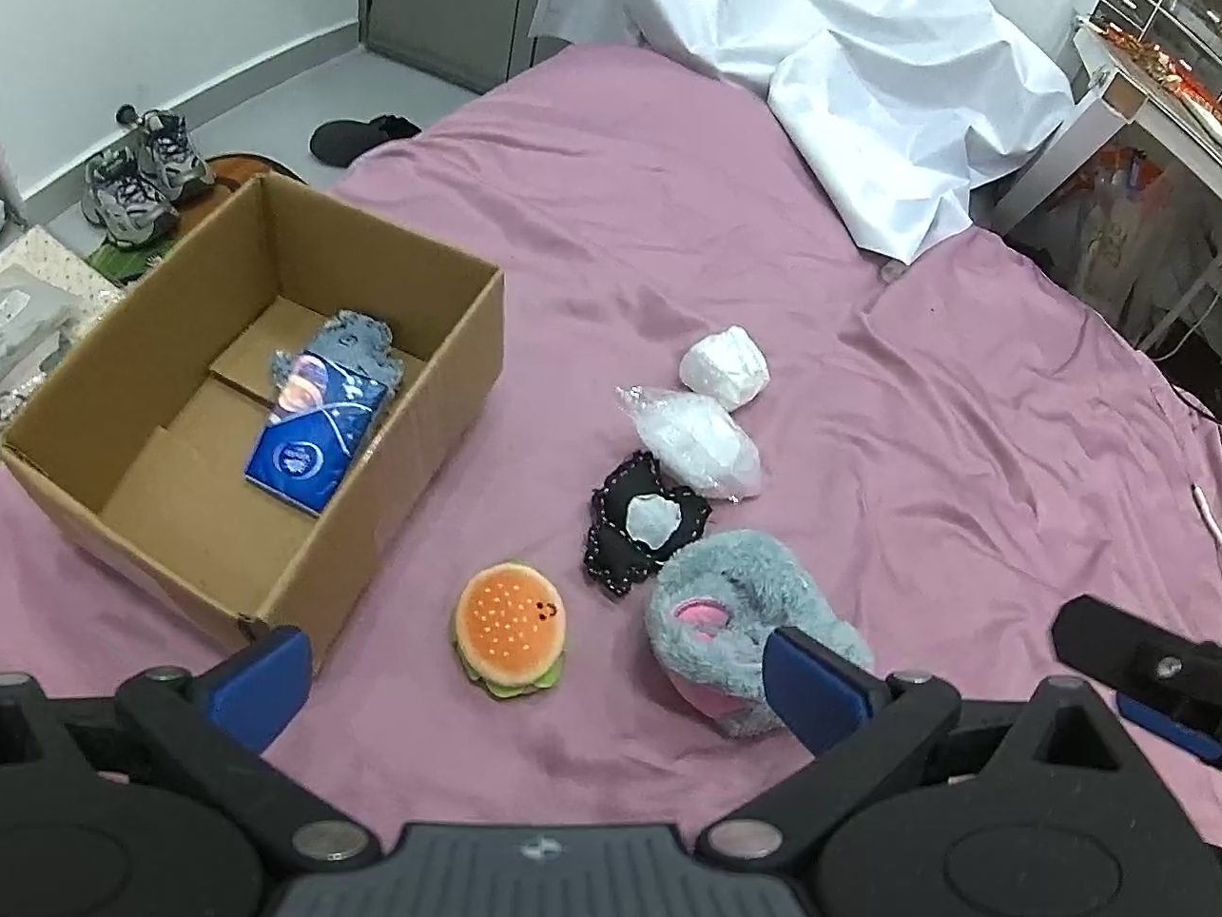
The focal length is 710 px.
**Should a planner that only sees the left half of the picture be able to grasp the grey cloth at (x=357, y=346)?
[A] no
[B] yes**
B

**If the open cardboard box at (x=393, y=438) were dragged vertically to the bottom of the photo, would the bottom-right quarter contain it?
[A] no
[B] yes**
A

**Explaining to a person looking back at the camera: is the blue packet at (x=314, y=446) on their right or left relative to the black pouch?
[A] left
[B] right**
B

